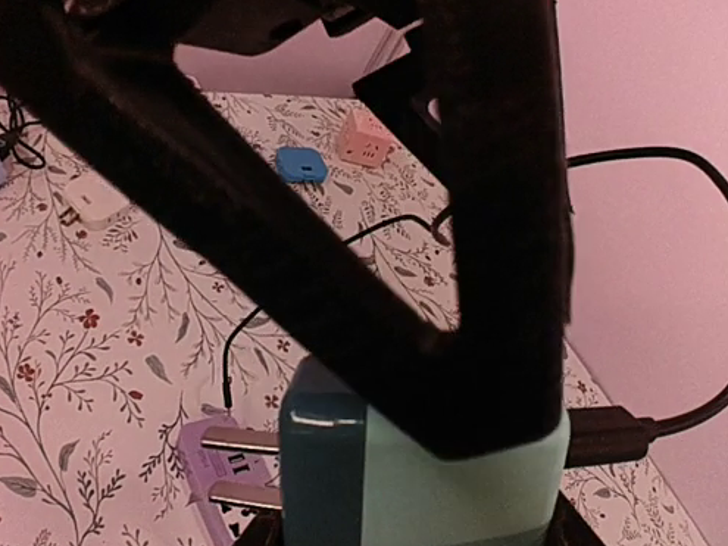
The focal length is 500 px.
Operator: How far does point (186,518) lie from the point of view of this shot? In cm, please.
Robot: 33.4 cm
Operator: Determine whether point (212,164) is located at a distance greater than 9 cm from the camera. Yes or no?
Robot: No
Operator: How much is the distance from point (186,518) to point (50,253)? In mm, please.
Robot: 271 mm
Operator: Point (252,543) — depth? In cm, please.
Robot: 7.6 cm
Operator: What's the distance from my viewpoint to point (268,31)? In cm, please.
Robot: 9.1 cm
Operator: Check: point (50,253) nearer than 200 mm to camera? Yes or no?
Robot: No
